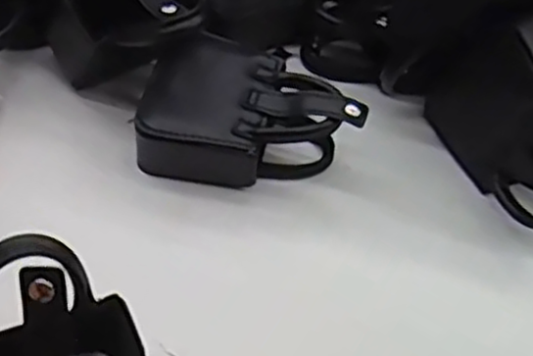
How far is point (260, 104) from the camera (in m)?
0.360
